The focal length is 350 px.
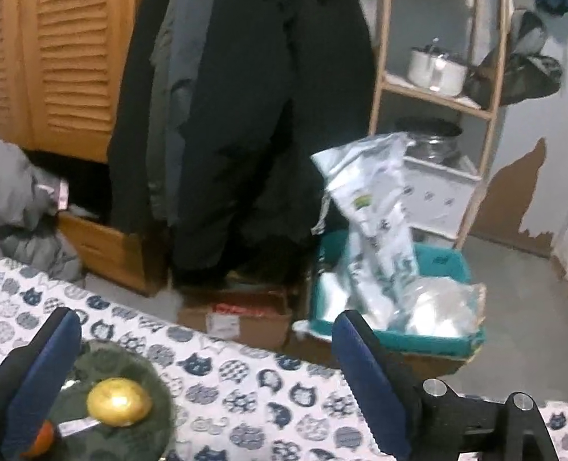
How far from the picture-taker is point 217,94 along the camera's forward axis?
548 mm

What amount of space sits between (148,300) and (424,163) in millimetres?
844

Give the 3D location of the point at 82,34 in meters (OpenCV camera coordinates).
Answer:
(-0.434, -0.453, 0.610)

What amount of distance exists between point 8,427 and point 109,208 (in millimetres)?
1037

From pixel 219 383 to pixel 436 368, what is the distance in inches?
17.35

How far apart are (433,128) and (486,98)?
17.9cm

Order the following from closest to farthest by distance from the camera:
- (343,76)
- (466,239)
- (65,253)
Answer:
(343,76) < (65,253) < (466,239)

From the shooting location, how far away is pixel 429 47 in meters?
0.75

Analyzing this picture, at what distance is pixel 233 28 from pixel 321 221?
36.3 centimetres

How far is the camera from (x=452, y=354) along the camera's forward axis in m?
0.59

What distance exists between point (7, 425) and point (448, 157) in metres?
0.96

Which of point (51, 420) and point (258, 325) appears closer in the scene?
point (51, 420)

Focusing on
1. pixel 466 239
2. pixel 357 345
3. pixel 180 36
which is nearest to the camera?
pixel 357 345

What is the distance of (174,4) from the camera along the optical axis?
529mm

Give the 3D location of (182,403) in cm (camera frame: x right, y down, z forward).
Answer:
(-12.0, 22.3, 39.6)

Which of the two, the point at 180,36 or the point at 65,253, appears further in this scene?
the point at 65,253

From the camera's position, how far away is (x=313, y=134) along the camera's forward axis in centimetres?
62.1

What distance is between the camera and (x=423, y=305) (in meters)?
0.62

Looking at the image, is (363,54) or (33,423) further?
(363,54)

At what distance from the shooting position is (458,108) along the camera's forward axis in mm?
704

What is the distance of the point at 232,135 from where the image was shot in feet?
1.85

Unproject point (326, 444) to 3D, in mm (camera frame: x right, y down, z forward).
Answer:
(67, 265, 383)

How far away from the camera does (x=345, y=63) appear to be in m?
0.70
